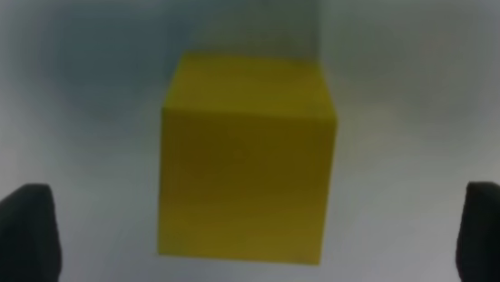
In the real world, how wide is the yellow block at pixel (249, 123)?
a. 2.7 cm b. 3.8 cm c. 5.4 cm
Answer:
b
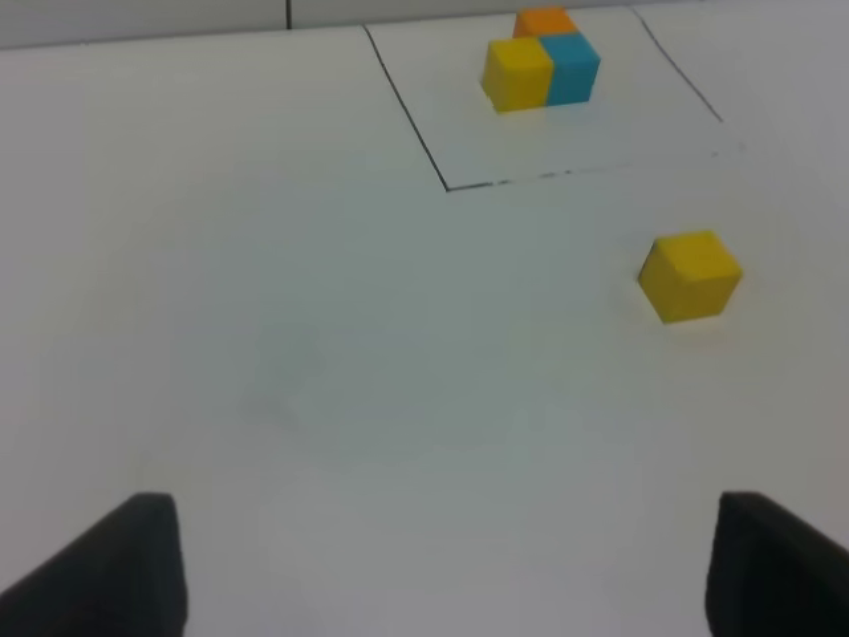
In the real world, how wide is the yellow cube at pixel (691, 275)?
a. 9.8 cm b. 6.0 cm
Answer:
b
